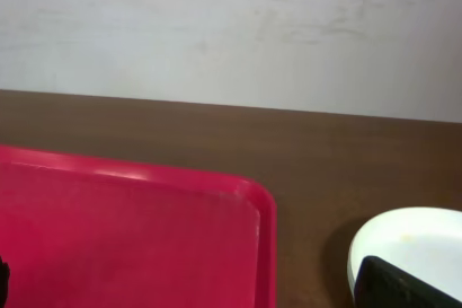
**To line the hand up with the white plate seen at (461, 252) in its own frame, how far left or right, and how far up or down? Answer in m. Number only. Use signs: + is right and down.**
[0.249, 0.154]

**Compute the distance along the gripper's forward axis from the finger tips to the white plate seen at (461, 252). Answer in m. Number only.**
0.181

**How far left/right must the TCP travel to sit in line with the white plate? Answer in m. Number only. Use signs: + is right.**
0.249

